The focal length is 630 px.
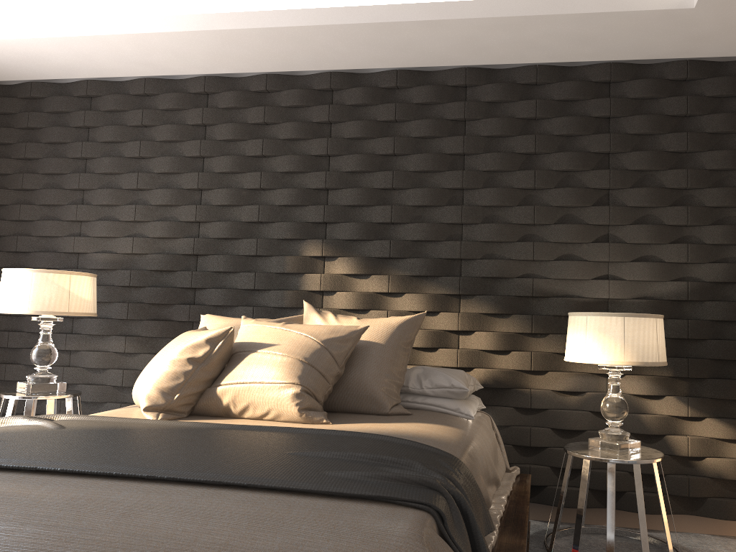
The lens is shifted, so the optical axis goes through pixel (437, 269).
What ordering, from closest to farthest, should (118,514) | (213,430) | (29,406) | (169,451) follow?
1. (118,514)
2. (169,451)
3. (213,430)
4. (29,406)

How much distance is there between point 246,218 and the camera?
3.74m

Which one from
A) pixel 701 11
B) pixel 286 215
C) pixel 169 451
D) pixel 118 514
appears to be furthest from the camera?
pixel 286 215

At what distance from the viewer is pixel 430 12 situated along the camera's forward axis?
3.08 meters

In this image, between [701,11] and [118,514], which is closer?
[118,514]

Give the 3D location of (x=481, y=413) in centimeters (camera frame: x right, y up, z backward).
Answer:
(22, -74, -326)

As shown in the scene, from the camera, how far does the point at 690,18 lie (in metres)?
2.97

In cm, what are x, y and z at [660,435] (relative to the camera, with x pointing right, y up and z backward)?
(115, -86, -327)

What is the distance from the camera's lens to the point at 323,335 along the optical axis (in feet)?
8.86

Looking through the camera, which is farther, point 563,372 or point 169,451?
point 563,372

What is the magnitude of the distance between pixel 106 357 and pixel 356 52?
2336mm

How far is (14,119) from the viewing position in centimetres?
407

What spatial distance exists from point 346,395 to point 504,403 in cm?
101

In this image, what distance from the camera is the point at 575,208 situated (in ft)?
11.4

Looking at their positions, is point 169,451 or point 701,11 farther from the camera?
point 701,11

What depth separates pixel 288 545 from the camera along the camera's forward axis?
54.5 inches

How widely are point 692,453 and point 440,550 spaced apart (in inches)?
86.6

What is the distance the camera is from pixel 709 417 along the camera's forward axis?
3.24 meters

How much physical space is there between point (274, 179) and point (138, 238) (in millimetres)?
921

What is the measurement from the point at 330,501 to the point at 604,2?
251cm

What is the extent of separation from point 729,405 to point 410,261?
1839mm

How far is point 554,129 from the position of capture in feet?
11.5

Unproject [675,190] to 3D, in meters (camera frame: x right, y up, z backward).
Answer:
(1.28, 0.43, -3.38)
